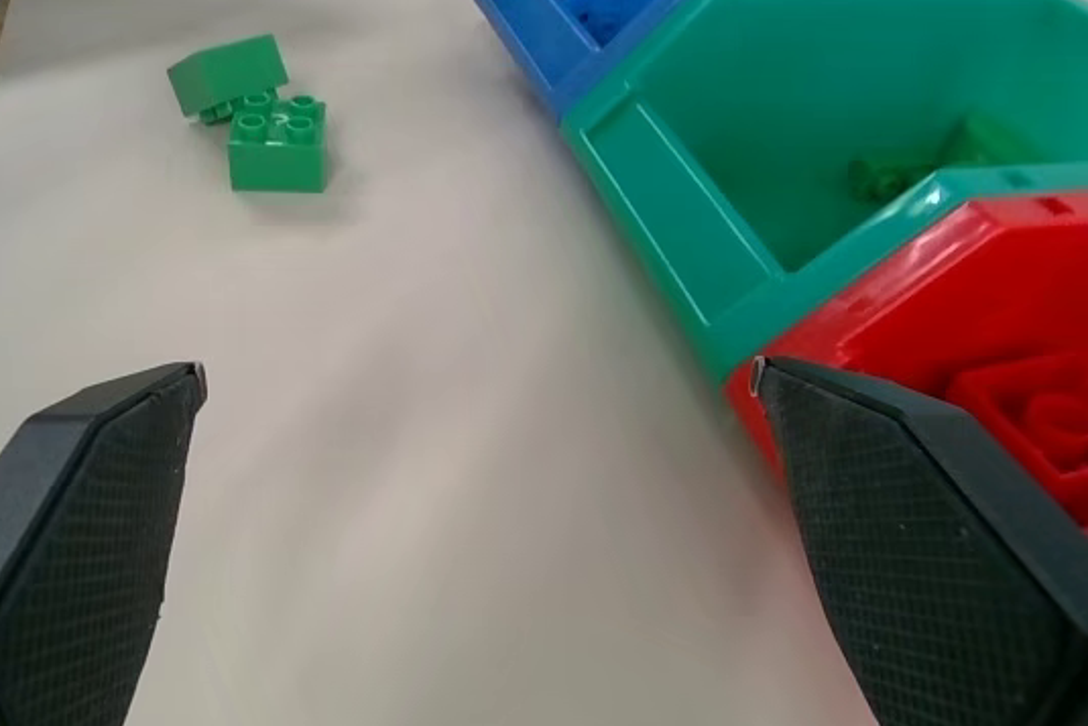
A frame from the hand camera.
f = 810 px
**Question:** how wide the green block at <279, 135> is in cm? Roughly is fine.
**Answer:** About 3 cm

